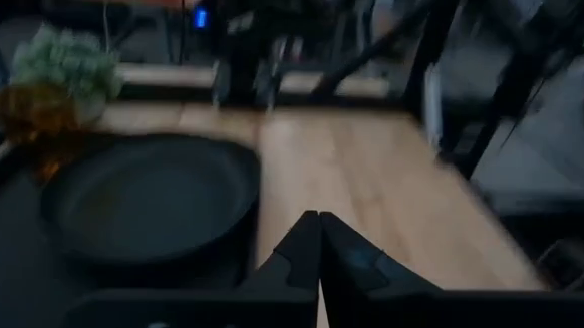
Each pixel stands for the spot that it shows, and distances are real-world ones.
What's the straight distance from the point at <448, 211> over to the point at <257, 16>? 14.6in
From where this photo was taken, how far away is the point at <168, 83>? 26.6in
How far does the point at <142, 146> lie from the point of view of this shot? 18.5in
The point at <168, 83> and the point at <142, 146>: distance? 9.9in
